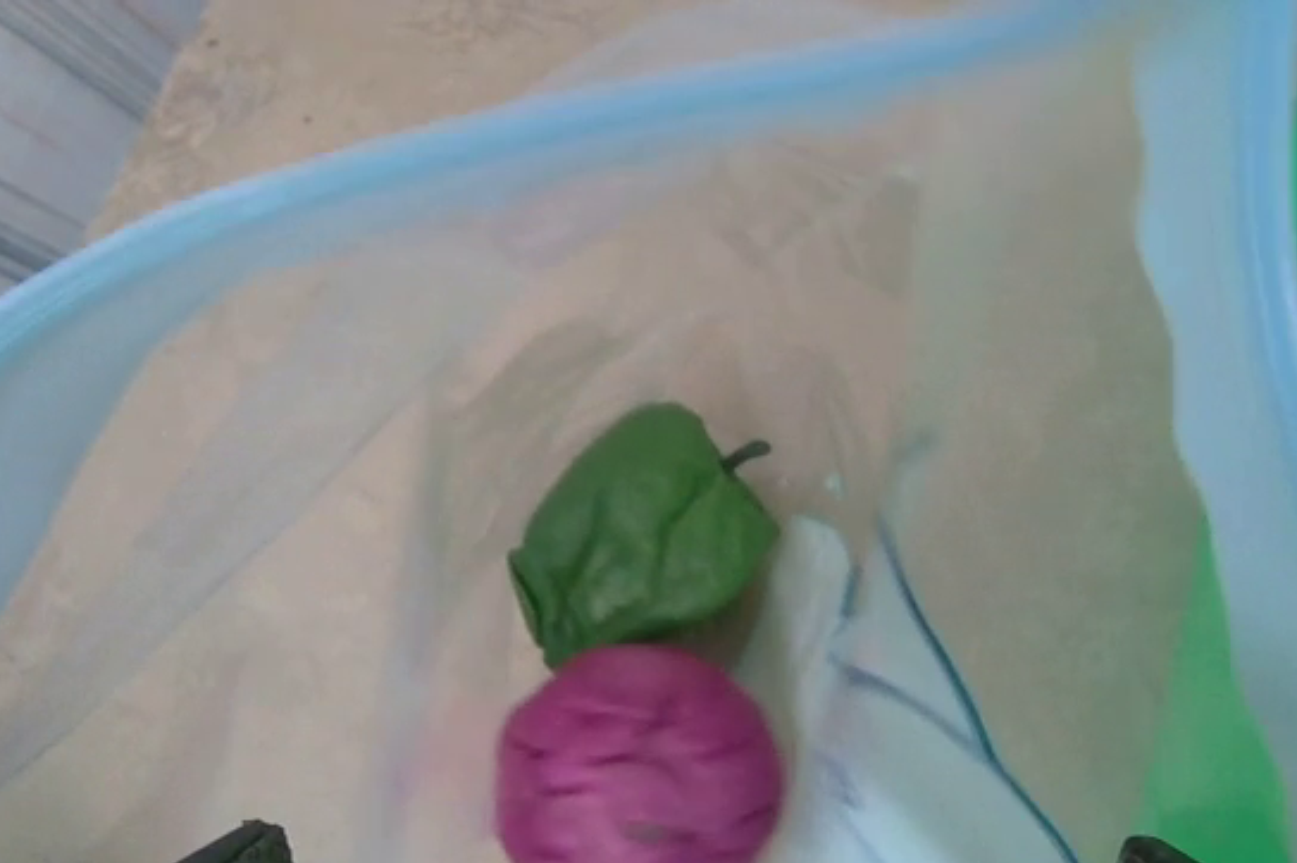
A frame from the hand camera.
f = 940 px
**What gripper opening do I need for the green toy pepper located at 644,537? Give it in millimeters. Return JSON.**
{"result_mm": 81}

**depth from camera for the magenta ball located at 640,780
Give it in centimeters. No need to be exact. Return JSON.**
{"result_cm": 25}

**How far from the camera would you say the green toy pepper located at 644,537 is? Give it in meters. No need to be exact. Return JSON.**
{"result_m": 0.28}

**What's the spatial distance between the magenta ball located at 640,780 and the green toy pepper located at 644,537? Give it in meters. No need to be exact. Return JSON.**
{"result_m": 0.07}

